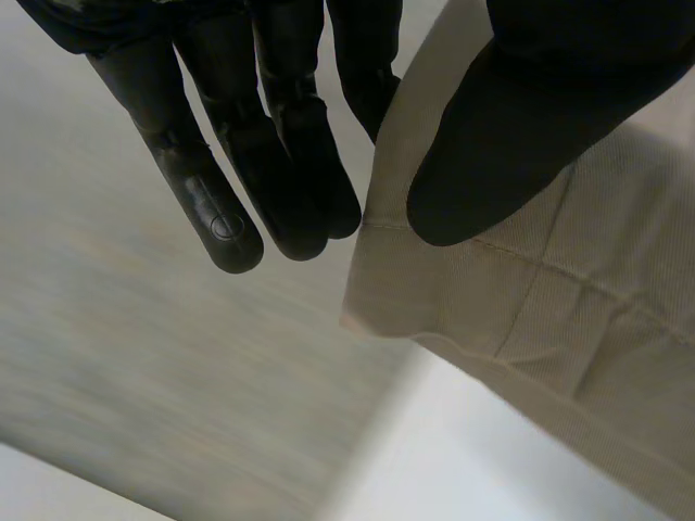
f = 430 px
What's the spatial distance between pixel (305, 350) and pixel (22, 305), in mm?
roughly 358 mm
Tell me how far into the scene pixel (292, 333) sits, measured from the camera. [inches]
23.3 in.
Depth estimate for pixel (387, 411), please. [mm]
622 mm.
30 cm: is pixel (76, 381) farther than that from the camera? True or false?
True.
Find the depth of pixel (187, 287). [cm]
It's roughly 56.0 cm from the lens.
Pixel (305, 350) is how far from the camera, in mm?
Its depth is about 596 mm.
